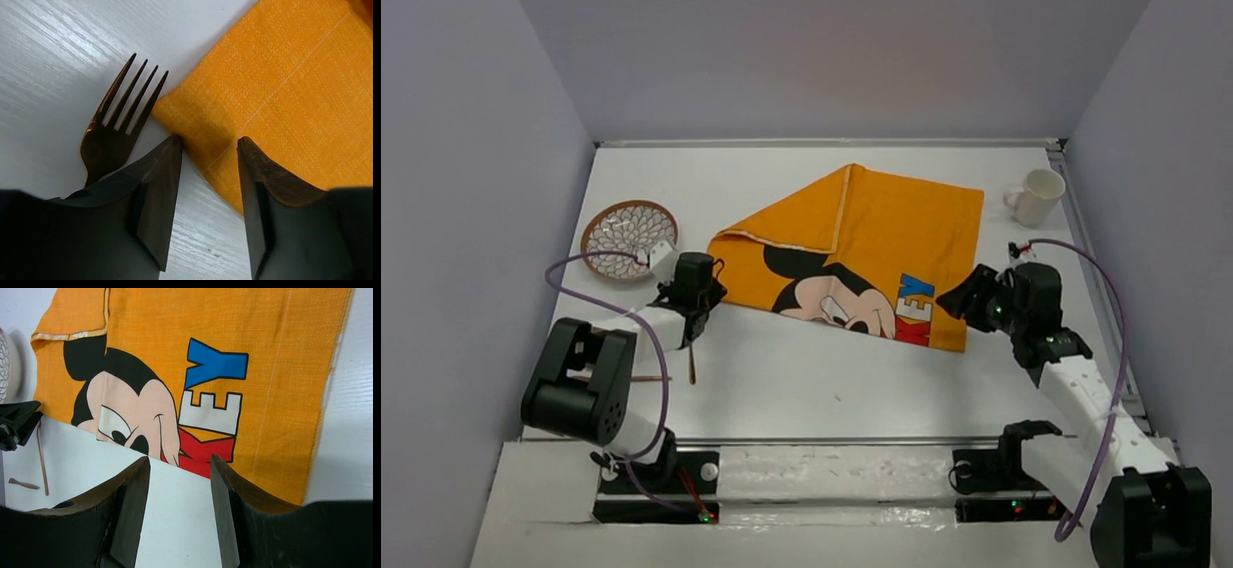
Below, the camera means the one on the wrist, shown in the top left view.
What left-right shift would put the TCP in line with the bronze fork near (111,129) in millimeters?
47 millimeters to the left
